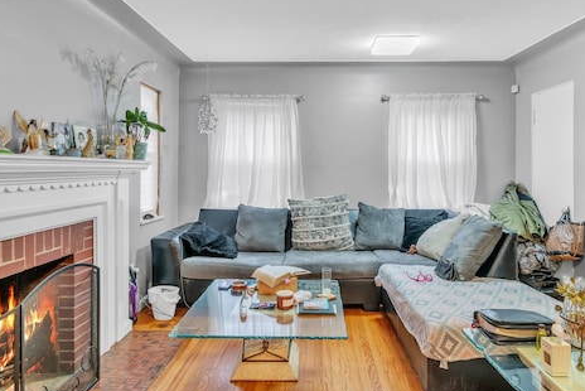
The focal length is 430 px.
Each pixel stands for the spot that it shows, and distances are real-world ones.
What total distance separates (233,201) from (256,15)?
2198 millimetres

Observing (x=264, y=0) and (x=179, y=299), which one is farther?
(x=179, y=299)

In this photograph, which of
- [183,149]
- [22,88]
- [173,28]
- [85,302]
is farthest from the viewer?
[183,149]

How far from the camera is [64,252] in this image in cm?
265

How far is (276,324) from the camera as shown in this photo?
245 centimetres

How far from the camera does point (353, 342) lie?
321 centimetres

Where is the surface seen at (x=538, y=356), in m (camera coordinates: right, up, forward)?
(1.06, -0.69, 1.84)

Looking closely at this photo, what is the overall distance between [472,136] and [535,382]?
3.43 metres

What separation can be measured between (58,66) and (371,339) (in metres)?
2.83

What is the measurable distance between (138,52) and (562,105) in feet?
12.7

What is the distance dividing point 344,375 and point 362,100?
3.04 meters

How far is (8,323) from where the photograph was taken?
2.07 metres

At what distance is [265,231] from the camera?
431 cm

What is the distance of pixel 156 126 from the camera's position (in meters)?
3.40

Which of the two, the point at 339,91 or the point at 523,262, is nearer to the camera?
the point at 523,262

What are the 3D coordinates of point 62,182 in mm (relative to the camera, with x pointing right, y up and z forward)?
(-1315, 81, 2503)

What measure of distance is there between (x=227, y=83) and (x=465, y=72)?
2.70 meters

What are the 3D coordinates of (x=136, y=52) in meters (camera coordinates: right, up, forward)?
(-1.36, 1.26, 3.73)

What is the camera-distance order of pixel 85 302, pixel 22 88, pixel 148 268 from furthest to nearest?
pixel 148 268
pixel 85 302
pixel 22 88

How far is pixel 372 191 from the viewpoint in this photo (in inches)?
190

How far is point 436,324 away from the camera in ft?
7.71

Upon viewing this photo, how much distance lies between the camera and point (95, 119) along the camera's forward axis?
3.10 metres

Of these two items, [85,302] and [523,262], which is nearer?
[85,302]
